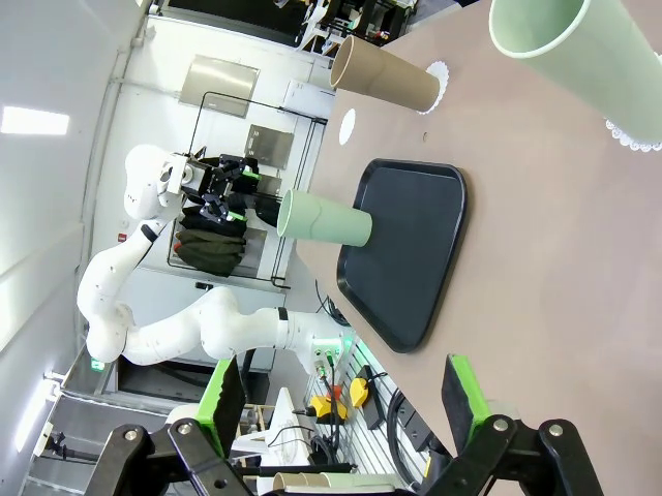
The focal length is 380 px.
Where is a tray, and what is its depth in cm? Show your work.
Location: (391, 278)
Edge pixels: (376, 332), (422, 164)
Size in the image = √((422 - 376)² + (332 - 164)²) = 174 px
Actual size ≈ 26.5 cm
Depth = focal length × actual size / size in the image = 380 × 26.5 / 174 = 57.9 cm
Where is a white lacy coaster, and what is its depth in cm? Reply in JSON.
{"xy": [438, 69], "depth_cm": 54.0}
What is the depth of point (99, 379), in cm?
375.1
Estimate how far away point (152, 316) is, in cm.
402.5
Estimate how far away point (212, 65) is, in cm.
370.3
